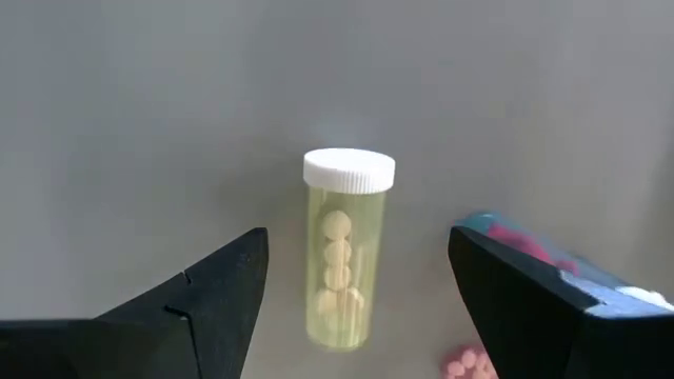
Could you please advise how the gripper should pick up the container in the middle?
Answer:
Close the jaws gently around the sides of its body, keeping it upright and avoiding a hard squeeze.
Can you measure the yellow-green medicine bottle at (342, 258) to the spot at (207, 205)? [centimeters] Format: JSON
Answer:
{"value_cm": 4.7}
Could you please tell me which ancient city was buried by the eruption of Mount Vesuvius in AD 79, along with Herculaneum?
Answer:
Pompeii was buried by that eruption along with Herculaneum.
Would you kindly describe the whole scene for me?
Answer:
A translucent yellowish container with a white cap and pale round pieces inside sits between two dark gripper fingers. To the right, partly hidden by a finger, are a blue and pink item and some white material, with a cluster of pink rounded shapes near the bottom edge. The background is a plain grey surface.
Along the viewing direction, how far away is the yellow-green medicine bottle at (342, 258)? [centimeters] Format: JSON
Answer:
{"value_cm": 10.8}
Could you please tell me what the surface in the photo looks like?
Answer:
It is a plain, smooth grey surface with a slight sheen.
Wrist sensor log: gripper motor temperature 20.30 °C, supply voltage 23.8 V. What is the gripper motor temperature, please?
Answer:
The gripper motor temperature is 20.30 °C.
